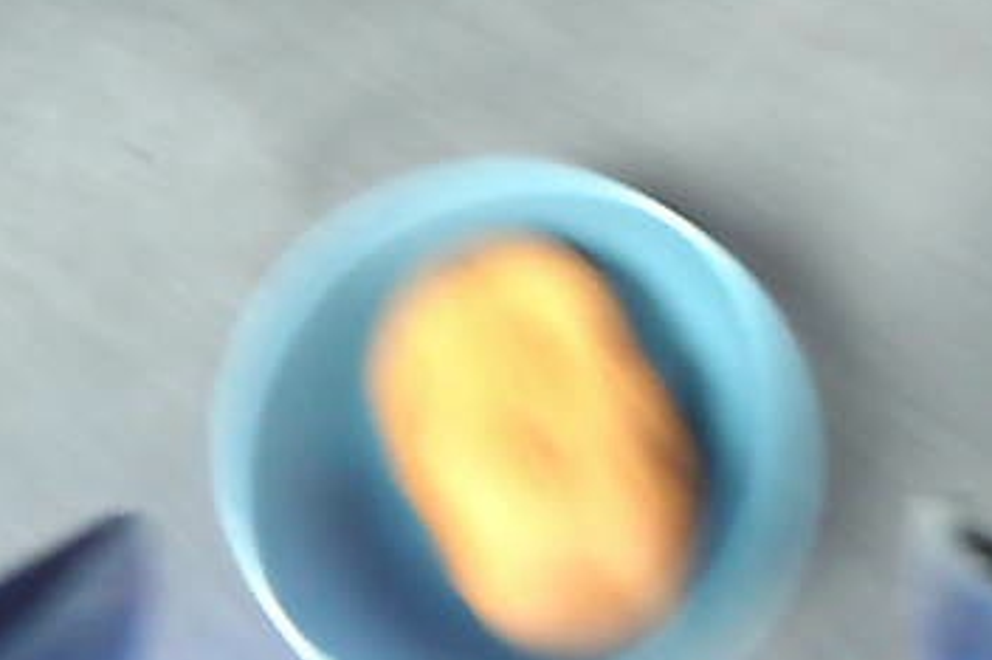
### What sign is the blue bowl at <339, 559>'s horizontal offset from centre if leftward counts as positive, positive or negative?
positive

### If this photo were rotated 180 degrees, would the blue bowl at <339, 559> end up left of centre?
no

